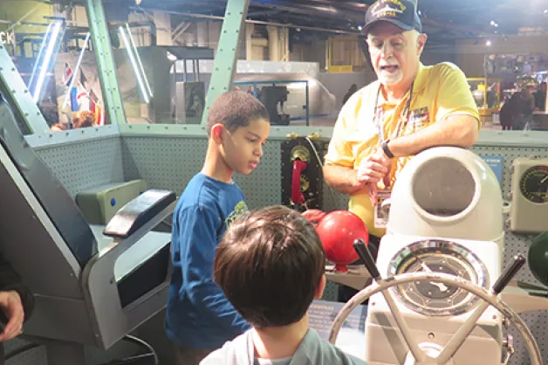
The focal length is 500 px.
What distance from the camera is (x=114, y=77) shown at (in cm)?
351

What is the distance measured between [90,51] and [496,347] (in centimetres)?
327

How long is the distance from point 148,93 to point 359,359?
3235mm

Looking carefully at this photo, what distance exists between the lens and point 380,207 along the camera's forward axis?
2.05 metres

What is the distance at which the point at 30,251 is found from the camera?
1.81 metres

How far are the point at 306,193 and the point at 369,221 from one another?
70cm

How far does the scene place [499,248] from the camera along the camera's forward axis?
4.83ft

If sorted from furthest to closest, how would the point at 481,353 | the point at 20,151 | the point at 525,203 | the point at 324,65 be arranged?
the point at 324,65 → the point at 525,203 → the point at 20,151 → the point at 481,353

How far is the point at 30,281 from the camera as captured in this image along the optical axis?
6.31ft

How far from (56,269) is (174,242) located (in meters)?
0.47

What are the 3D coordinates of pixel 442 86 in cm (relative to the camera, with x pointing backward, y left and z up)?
(-197, -68, 39)

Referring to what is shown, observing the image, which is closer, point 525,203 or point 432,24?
point 525,203

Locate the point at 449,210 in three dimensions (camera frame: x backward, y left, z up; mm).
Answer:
(-1650, -594, -93)

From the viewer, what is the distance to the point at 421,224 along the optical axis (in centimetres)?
152

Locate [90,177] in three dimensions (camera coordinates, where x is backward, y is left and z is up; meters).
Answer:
(-3.12, 1.14, 0.03)

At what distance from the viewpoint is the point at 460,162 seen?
1512 millimetres

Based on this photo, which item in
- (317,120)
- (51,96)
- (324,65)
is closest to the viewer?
(51,96)

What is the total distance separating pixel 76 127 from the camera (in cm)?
338

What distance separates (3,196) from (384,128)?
146 centimetres

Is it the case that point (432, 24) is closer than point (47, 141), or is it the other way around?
point (47, 141)

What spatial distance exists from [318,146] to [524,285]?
135 centimetres

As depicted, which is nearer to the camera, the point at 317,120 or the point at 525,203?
the point at 525,203

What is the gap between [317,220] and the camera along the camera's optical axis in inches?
79.5
